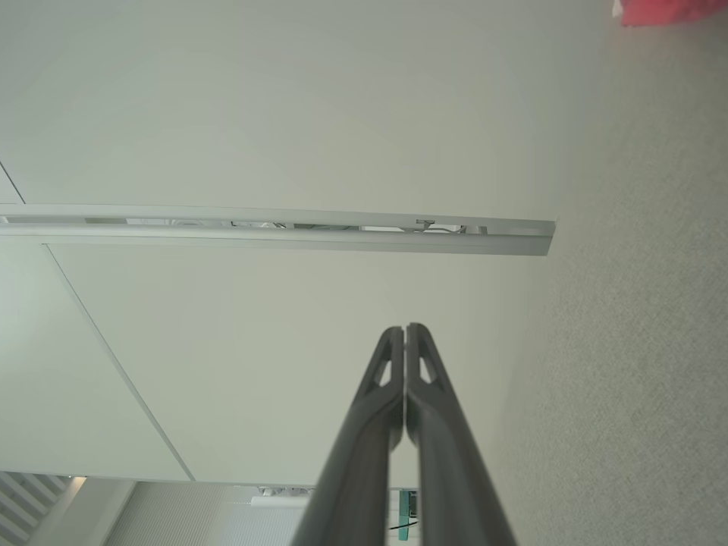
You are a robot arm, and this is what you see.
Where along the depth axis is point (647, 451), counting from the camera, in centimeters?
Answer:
18.4 cm
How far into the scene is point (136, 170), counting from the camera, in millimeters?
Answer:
689 mm
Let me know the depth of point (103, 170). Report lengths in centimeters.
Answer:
69.7 cm
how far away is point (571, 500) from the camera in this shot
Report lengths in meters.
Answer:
0.265 m
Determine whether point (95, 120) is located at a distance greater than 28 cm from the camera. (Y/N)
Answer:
Y
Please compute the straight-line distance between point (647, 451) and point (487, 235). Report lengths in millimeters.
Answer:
527 mm
